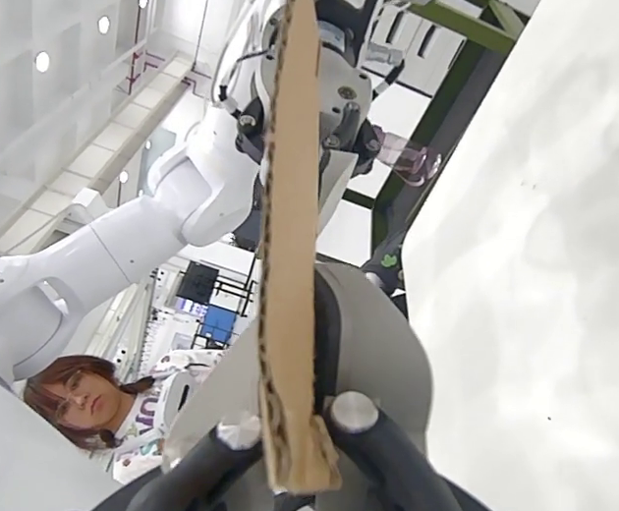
Q: Could you estimate how far the spot at (47,390) is from the camera? Use m. Roughly is fine. Number only.
A: 1.01
Q: Report the depth value at the spot at (60,143). Use m. Roughly is fine. Number only.
A: 6.12
Q: Which lies at a shorter distance from the camera: the spot at (464,141) or the spot at (41,173)?
A: spot at (464,141)
